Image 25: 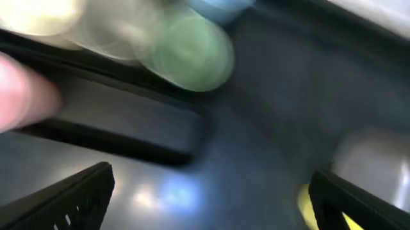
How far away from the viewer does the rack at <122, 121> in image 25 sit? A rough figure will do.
28 centimetres.
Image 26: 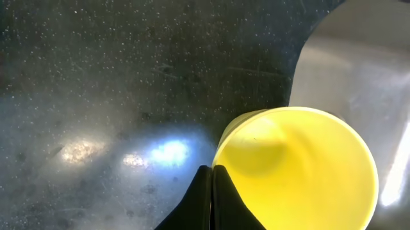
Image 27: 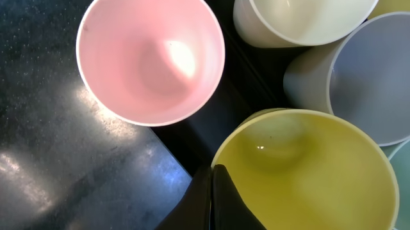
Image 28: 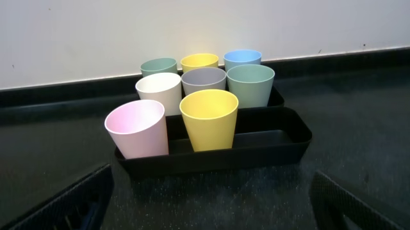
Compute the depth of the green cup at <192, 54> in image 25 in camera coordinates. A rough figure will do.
26 centimetres.
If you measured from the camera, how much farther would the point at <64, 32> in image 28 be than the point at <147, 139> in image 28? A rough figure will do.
24 centimetres.
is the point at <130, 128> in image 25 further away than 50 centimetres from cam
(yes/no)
No.
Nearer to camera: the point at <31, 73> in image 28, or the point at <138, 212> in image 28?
The point at <138, 212> in image 28.
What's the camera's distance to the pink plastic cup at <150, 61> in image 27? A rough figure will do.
18 centimetres.
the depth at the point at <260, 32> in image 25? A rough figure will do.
33 centimetres.
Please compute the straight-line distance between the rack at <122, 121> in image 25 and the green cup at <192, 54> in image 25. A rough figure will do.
13 centimetres.
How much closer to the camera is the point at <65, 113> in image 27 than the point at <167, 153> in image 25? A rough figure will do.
10 centimetres.
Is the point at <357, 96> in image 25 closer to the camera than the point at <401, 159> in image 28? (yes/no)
No.
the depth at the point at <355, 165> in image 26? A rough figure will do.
12 centimetres.
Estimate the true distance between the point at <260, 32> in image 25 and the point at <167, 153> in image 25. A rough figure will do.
24 centimetres.
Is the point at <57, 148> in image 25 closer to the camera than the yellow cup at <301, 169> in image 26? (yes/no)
No.
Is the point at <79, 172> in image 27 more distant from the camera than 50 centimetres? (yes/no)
No.
